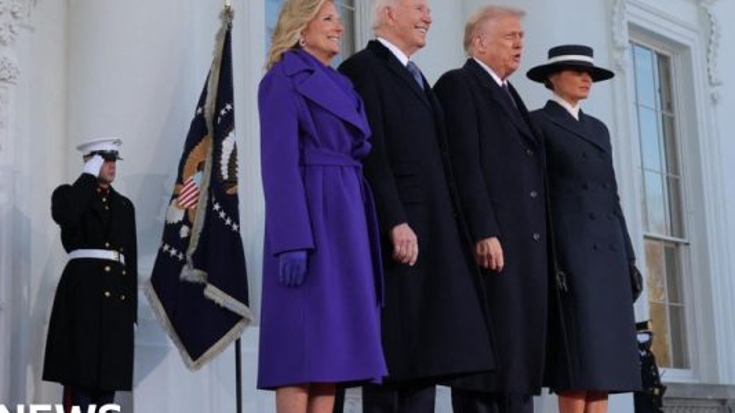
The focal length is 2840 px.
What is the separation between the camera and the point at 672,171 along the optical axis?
22113 mm

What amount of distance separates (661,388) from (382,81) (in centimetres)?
1038

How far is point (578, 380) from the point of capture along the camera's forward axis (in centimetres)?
963

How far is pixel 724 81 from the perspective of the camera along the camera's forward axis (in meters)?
23.2

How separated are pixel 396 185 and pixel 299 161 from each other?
20.9 inches

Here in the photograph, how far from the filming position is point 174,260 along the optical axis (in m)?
13.0

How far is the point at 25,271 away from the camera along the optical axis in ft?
43.9

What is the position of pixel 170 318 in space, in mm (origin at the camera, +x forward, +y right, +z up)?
(12973, -900, -513)

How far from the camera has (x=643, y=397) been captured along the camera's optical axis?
18.8 meters

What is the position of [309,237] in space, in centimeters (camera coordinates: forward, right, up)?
(808, -16, -9)

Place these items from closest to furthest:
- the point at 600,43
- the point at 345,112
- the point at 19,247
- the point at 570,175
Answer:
the point at 345,112 < the point at 570,175 < the point at 19,247 < the point at 600,43

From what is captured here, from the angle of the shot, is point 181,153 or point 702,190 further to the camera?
point 702,190

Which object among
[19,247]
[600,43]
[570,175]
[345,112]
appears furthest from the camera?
[600,43]

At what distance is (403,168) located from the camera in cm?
891

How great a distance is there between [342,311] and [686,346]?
13972 mm

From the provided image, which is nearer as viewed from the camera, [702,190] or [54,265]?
[54,265]

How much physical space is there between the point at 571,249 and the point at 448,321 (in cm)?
129

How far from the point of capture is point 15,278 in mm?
13286

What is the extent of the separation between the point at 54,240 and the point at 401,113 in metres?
5.11

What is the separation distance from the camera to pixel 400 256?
28.2 feet

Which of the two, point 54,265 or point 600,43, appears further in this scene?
point 600,43

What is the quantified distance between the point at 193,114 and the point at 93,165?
60.8 inches

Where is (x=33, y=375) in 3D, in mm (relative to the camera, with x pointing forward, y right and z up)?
(13290, -1560, -790)
